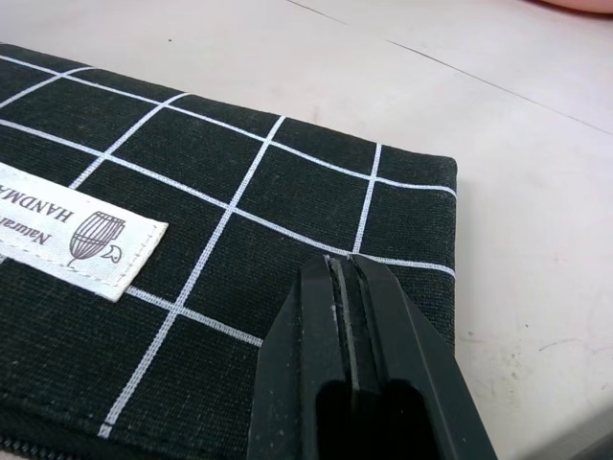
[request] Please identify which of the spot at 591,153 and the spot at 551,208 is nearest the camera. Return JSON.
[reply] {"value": "spot at 551,208"}
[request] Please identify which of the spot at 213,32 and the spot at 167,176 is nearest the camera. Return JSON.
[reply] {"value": "spot at 167,176"}
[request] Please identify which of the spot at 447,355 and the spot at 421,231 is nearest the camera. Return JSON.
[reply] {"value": "spot at 447,355"}
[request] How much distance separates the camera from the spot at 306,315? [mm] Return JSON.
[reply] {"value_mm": 70}
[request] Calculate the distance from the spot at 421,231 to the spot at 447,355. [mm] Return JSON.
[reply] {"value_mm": 63}
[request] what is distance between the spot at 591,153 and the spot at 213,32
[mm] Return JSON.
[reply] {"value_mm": 220}
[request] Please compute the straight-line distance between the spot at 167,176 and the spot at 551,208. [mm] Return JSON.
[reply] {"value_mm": 150}
